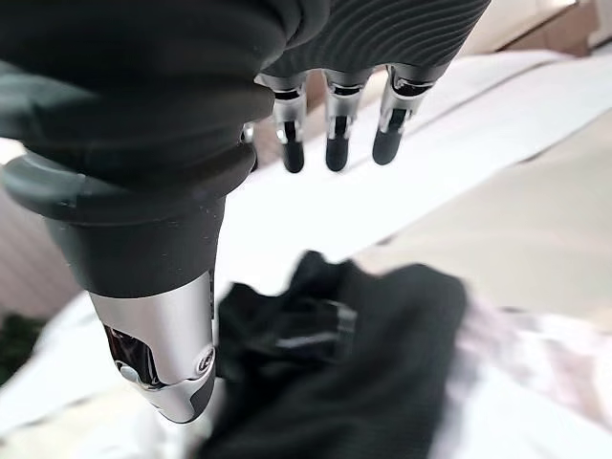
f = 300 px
Quick one: depth of point (571, 412)?
a) 8.2cm
b) 14.2cm
b)
Which of the two, point (455, 103) or point (250, 427), is further from the camera?
a) point (455, 103)
b) point (250, 427)
a)
How far is point (140, 389) from me, looking through this camera?
a) 18.7cm
b) 5.5cm
c) 12.4cm
d) 8.3cm
d)
what is distance of point (398, 383) to the camera
a) 31.0cm
b) 14.4cm
c) 66.7cm
b)
Point (307, 362) closer than 10cm to the lens?
a) Yes
b) No
b)
Depth of point (329, 25) from the viewer?
a) 7.5cm
b) 3.6cm
c) 11.0cm
d) 5.2cm
a)
Length of the straight line joining point (140, 389) and point (455, 103)?
a) 337.0cm
b) 195.5cm
c) 113.4cm
d) 65.8cm
d)
